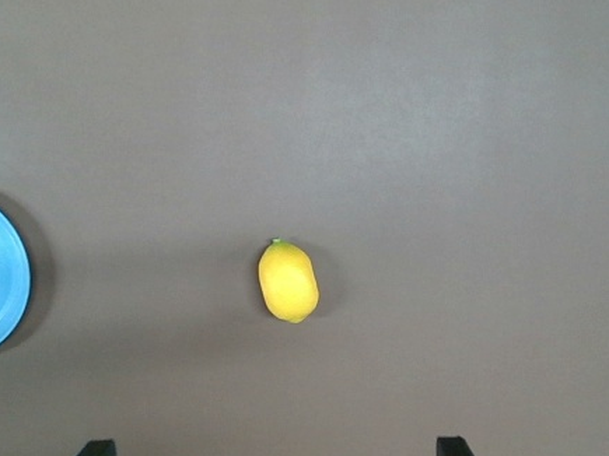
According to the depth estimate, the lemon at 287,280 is 0.559m from the camera.
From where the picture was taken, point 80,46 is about 0.594m away.
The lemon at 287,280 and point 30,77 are 0.357m apart.
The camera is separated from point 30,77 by 0.597m.
